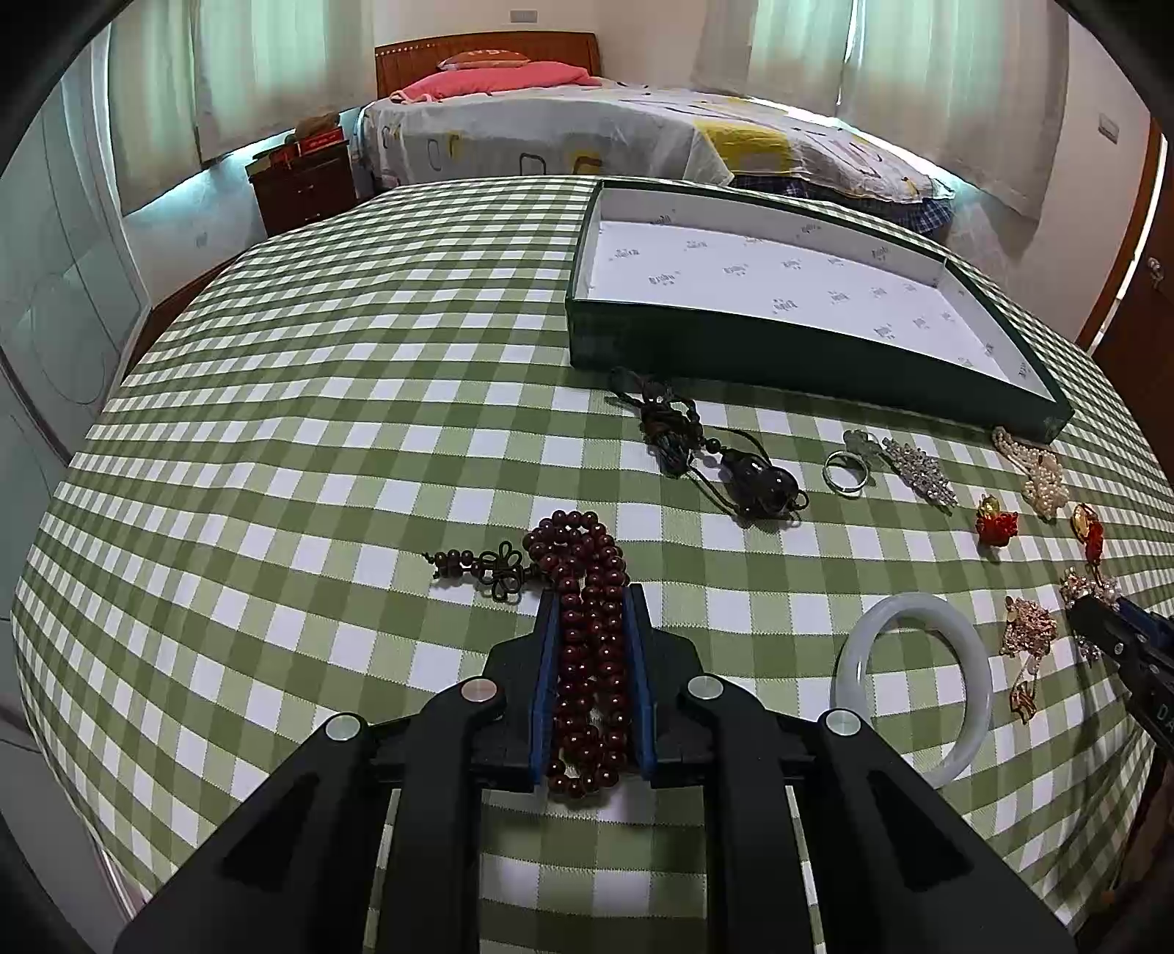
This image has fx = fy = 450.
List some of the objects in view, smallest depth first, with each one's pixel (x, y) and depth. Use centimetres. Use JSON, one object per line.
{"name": "black pendant necklace", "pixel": [758, 489], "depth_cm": 14.8}
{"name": "green shallow box", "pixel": [667, 279], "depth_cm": 25.1}
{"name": "bed", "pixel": [612, 128], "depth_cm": 54.8}
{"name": "brown wooden nightstand", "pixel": [318, 186], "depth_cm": 134.1}

